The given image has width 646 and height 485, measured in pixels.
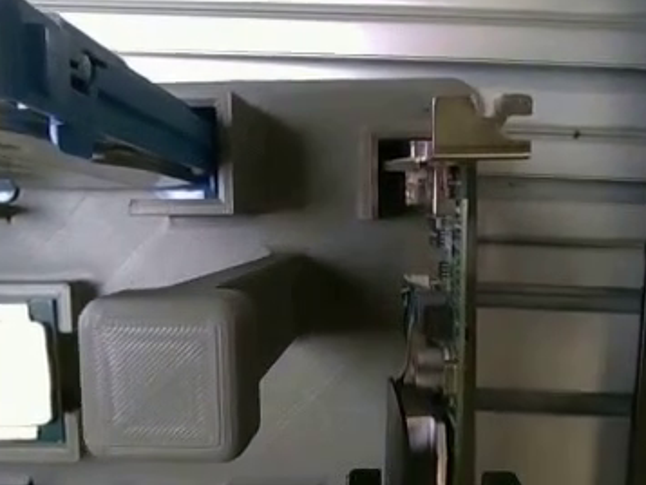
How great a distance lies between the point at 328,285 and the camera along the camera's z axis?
0.852 ft

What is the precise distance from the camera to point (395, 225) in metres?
0.258

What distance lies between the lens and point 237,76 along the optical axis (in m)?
0.270

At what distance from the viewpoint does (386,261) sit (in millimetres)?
258

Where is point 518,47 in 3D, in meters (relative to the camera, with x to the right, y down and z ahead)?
(0.071, -0.070, 0.257)

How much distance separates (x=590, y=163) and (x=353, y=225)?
0.291 feet

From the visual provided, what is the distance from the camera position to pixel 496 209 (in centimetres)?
25.9

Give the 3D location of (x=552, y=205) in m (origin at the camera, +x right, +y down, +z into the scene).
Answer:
(0.084, -0.013, 0.256)

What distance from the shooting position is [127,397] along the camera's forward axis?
0.402 ft

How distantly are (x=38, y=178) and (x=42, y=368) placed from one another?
0.222ft

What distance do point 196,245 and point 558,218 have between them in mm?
133

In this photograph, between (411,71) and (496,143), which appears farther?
(411,71)

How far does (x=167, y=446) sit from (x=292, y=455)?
0.483 ft

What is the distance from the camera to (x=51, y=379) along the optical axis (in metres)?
0.258

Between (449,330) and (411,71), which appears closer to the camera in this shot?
(449,330)

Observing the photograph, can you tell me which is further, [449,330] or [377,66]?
[377,66]

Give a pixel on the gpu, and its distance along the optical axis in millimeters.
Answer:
(449,304), 187 millimeters

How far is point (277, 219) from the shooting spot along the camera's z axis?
261 mm
